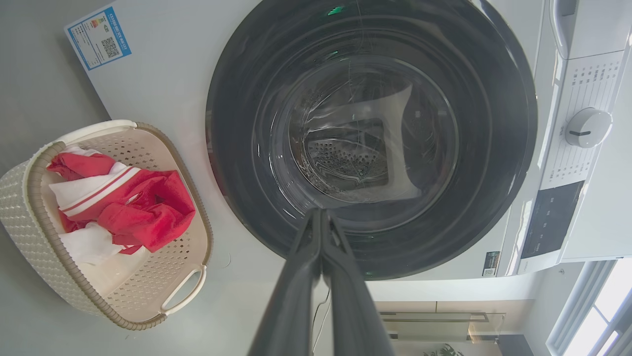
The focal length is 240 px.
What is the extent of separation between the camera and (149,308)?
1.074ft
